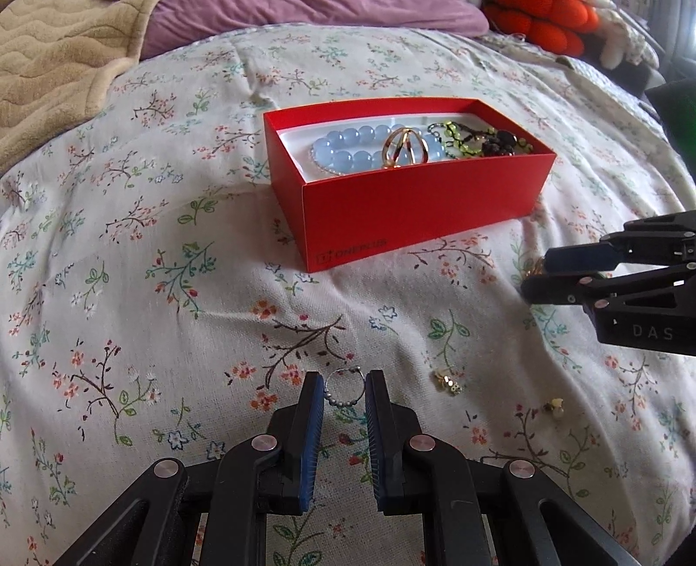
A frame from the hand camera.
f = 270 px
The camera is separated from the spot at (546, 272) by 18.5 cm.
The camera sees the spot at (153, 470) at a depth of 6.0 cm.
The depth at the spot at (414, 67) is 35.7 cm.
The spot at (298, 125) sits deeper in the scene than the spot at (571, 298), by 5.1 cm.
Subtracting the depth of the spot at (429, 402) from that of the spot at (361, 126) gives 6.3 cm.
The distance from the spot at (298, 125) to the spot at (546, 272) is 19.2 cm.
The actual distance between the spot at (429, 402) and the spot at (571, 298) is close to 9.3 cm.
